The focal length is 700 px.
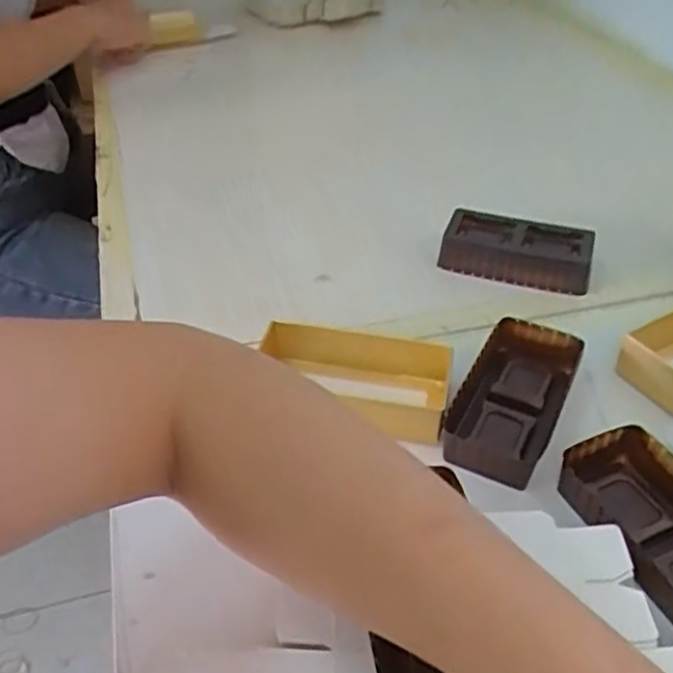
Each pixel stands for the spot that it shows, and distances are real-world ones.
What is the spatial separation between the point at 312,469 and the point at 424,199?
1092mm

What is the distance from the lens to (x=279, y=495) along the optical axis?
0.249 meters

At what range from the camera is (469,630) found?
0.230 meters

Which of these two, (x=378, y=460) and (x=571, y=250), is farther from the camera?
(x=571, y=250)

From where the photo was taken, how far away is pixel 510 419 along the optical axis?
0.410m

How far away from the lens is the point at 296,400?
9.67 inches

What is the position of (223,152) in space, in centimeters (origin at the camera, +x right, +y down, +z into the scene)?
(-17.6, -28.6, 109.4)

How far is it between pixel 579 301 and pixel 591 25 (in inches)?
29.55

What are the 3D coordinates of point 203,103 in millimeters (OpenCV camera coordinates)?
(-171, -300, 907)

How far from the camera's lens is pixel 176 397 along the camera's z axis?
251 mm

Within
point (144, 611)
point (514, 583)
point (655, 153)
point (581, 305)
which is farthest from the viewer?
point (655, 153)

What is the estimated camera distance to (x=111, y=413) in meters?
0.243

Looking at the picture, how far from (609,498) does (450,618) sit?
0.171m

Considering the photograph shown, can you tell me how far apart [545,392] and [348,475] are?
22.2 cm

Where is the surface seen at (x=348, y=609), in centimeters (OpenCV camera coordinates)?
(0.4, 10.0, 25.7)

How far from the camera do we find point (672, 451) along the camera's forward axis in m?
0.368

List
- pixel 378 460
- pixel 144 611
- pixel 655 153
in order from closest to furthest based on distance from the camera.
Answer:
pixel 378 460, pixel 144 611, pixel 655 153

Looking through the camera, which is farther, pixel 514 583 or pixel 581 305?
pixel 581 305

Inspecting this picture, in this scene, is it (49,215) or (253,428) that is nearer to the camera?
(253,428)

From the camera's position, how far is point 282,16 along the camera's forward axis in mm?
1010

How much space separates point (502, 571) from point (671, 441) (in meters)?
0.193

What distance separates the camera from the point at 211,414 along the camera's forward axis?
249 mm

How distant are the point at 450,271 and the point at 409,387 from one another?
0.130 meters
